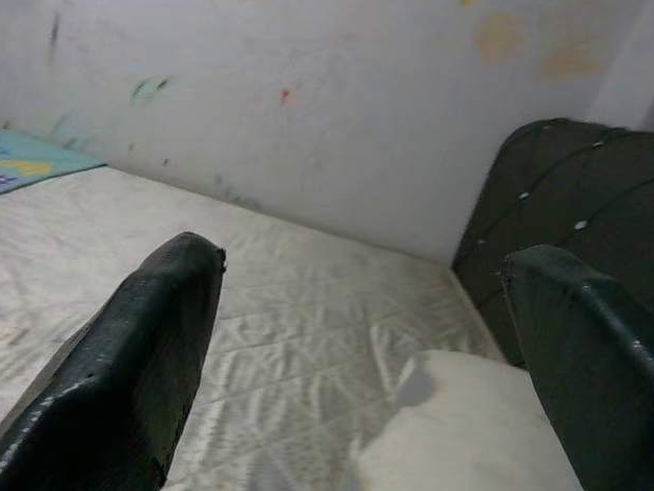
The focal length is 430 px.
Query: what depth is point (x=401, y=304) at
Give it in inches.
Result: 42.9 in
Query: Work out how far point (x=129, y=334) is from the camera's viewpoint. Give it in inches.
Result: 2.4 in
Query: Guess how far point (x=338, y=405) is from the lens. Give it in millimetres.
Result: 701 mm
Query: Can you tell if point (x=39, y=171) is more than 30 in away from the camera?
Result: Yes
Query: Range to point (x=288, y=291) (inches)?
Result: 38.7 in
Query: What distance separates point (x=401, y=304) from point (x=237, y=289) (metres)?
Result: 0.417 m
